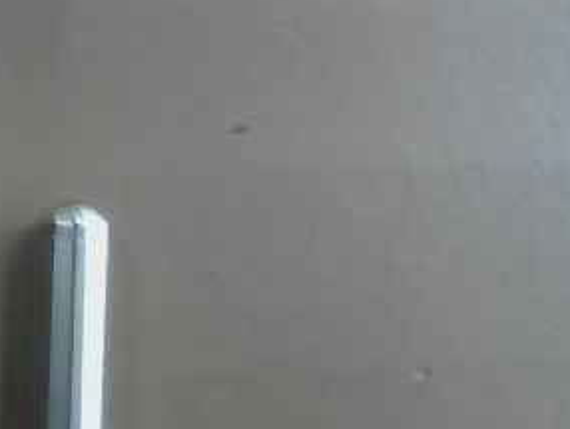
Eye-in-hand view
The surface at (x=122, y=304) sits 32.7 cm from the camera.
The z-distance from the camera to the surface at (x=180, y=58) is 33.8 cm.
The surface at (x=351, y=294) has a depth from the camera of 35.3 cm.
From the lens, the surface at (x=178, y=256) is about 33.4 cm away.
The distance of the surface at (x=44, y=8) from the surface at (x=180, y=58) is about 5.1 cm.
